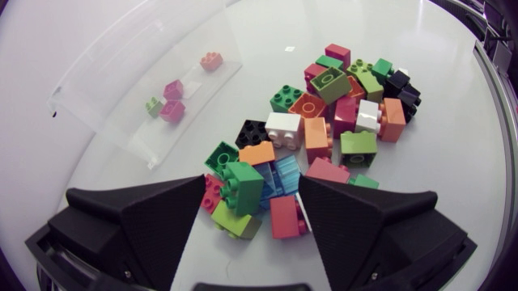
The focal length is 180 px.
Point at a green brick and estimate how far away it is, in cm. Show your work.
Location: (241, 190)
Edges: (224, 186), (261, 191)
Apparent size = √((261 − 224)² + (191 − 186)²) = 37 px
Actual size ≈ 2.7 cm
Depth = focal length × actual size / apparent size = 180 × 2.7 / 37 = 13.1 cm
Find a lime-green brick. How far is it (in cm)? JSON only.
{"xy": [332, 84], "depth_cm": 15.4}
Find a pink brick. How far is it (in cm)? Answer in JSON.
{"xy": [171, 112], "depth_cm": 22.8}
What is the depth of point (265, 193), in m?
0.138
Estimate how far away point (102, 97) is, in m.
0.142
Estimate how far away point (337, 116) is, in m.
0.152
